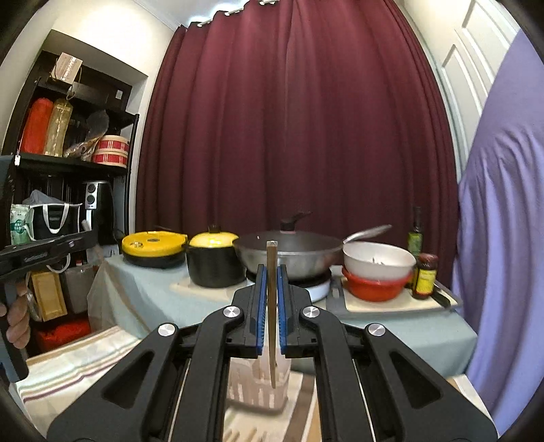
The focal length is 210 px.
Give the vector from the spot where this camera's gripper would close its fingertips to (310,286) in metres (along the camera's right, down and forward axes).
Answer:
(0.095, 0.136, 0.387)

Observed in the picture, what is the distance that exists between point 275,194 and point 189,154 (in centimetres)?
54.7

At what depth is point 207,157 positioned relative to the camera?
1.065 meters

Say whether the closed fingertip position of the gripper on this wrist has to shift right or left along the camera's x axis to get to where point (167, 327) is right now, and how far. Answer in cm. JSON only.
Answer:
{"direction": "left", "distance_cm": 4.2}

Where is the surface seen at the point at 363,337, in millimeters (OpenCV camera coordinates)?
(35, 46, 66)

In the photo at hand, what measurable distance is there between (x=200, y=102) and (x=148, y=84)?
0.528m

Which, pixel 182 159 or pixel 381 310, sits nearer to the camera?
pixel 381 310

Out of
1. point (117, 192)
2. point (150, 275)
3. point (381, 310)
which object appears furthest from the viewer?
point (117, 192)

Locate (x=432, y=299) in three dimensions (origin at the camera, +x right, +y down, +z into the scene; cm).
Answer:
(46.6, 23.5, 44.7)

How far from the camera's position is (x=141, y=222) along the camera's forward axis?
112.7 cm

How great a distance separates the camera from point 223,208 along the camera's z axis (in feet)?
3.490

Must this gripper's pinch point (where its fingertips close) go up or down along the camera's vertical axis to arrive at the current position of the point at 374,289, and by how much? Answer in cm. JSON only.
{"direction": "down", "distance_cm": 14.8}

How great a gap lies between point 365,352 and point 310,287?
0.475 meters

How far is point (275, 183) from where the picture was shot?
99.6 centimetres

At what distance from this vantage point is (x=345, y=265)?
0.552 m

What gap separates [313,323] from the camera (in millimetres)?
73

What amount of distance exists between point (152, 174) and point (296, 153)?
87.3cm

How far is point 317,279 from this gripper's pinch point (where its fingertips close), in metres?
0.442

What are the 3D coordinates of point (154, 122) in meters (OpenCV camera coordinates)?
(-0.754, -0.615, 1.081)

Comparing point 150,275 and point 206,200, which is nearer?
point 150,275

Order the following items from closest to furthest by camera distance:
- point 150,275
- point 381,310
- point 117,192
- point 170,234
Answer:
point 381,310 < point 150,275 < point 170,234 < point 117,192

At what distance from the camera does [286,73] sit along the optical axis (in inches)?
34.28

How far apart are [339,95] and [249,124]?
47.1cm

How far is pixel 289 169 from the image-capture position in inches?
36.44

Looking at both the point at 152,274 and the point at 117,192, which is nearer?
the point at 152,274

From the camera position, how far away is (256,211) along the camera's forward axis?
1.012 metres

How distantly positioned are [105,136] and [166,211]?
59.8 cm
